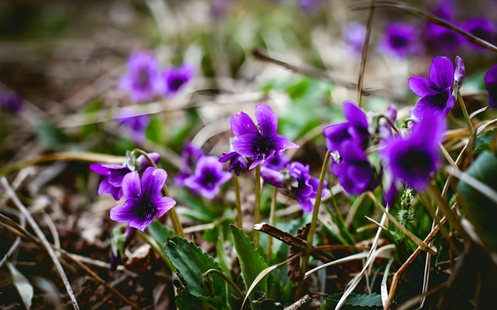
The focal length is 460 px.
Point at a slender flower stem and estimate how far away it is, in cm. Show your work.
Pixel: (312, 227)
Opposite edges: (297, 299), (328, 151)
Span in pixels = √((328 - 297)² + (299 - 151)²) = 151 px
Real span ≈ 5.4 cm
Distance = focal length · real span / span in pixels = 460 · 5.4 / 151 = 16.5 cm
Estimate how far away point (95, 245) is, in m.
0.226
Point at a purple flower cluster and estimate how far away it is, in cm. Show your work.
Pixel: (351, 150)
Opposite edges: (345, 101), (358, 194)
Span in pixels = √((358 - 345)² + (194 - 101)²) = 94 px
Real span ≈ 2.8 cm
Distance = focal length · real span / span in pixels = 460 · 2.8 / 94 = 13.7 cm
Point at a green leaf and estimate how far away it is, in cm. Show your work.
Pixel: (248, 259)
Opposite edges: (234, 225), (261, 291)
Span in pixels = √((261 - 234)² + (291 - 225)²) = 71 px
Real span ≈ 2.5 cm
Distance = focal length · real span / span in pixels = 460 · 2.5 / 71 = 16.2 cm
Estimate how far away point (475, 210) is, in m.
0.130
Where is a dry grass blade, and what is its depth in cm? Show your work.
Pixel: (402, 227)
Opposite edges: (368, 194), (435, 254)
Span in pixels = √((435 - 368)² + (254 - 194)²) = 90 px
Real span ≈ 3.0 cm
Distance = focal length · real span / span in pixels = 460 · 3.0 / 90 = 15.3 cm
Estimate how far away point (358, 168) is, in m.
0.133
